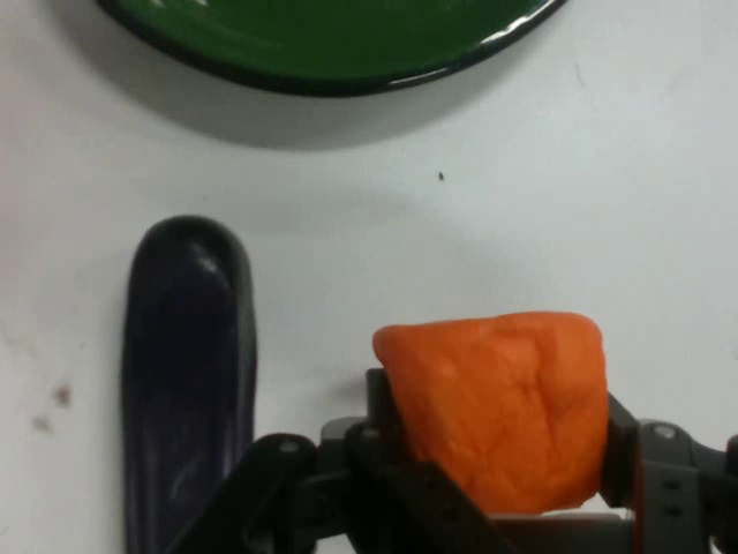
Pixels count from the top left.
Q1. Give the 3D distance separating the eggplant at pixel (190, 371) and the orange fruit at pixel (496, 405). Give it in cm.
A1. 10.4 centimeters

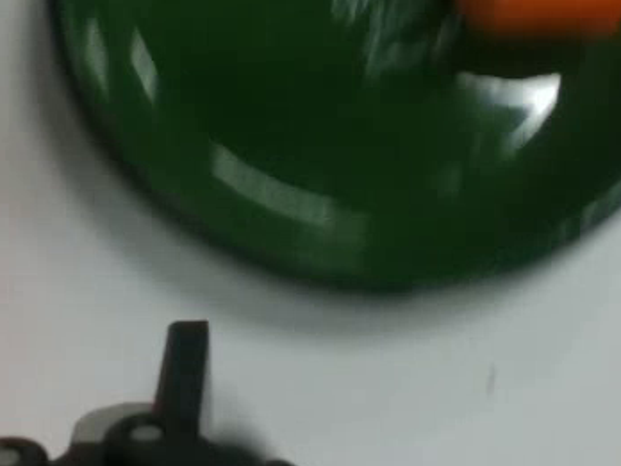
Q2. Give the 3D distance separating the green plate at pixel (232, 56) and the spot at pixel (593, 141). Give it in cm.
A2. 12.7 centimeters

